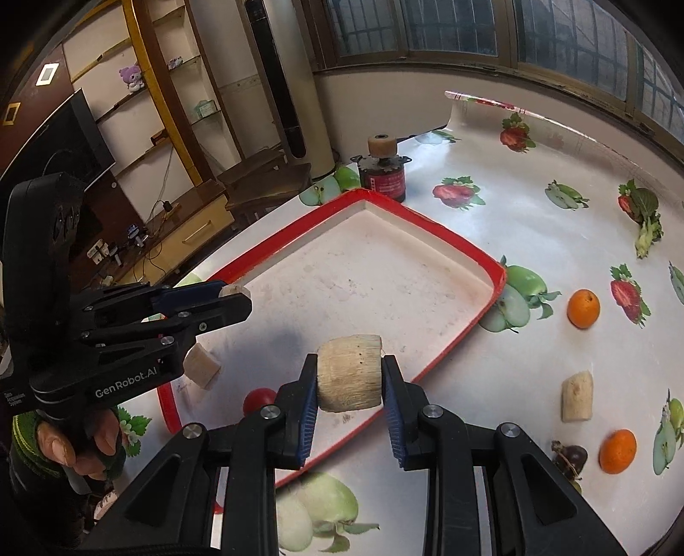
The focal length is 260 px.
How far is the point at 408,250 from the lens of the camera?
0.865 ft

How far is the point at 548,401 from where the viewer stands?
0.485 feet

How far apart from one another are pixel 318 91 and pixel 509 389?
2240 millimetres

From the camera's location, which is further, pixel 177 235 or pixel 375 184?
pixel 177 235

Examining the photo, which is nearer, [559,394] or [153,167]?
[559,394]

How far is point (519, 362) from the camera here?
6.86 inches

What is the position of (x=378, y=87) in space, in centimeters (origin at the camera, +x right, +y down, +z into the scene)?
(18.6, -131.4, 128.3)

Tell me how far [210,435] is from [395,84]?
5.749ft

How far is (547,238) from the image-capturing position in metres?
0.244

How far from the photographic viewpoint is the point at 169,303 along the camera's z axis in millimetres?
152

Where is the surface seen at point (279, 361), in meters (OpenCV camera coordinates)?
(-0.059, 0.057, 0.213)

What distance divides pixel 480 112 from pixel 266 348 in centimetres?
56.3

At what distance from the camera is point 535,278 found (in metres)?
0.216

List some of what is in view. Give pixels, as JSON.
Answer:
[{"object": "dark fruit", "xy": [570, 458]}, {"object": "small red fruit", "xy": [259, 399]}]

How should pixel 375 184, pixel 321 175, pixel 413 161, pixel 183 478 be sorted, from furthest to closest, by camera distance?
pixel 321 175 > pixel 413 161 > pixel 375 184 > pixel 183 478

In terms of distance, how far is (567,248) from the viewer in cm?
22.9

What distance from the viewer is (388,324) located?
217 mm

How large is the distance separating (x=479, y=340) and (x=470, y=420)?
0.219 feet
